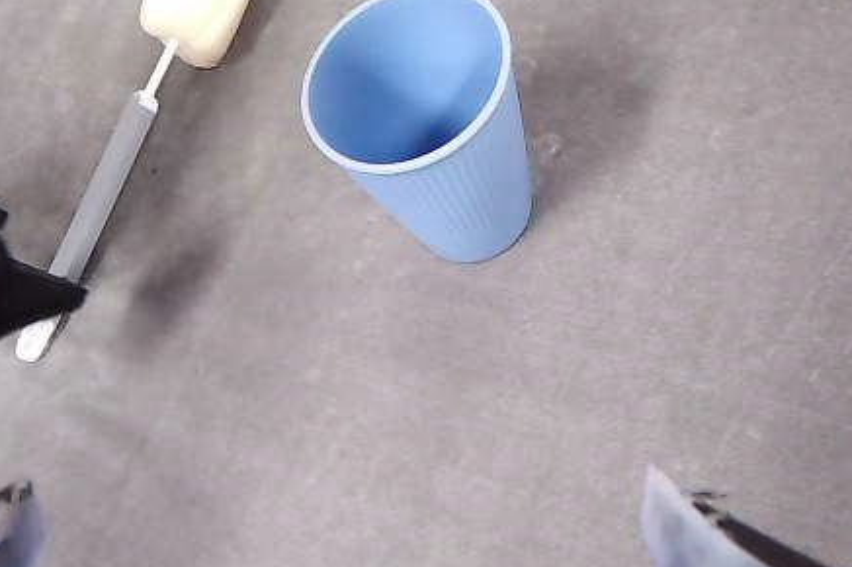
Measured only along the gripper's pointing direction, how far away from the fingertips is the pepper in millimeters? I can't tell, because I don't see any pepper.
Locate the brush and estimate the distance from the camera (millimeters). <131, 143>, 504 mm
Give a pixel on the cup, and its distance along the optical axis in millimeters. <423, 122>, 408 mm
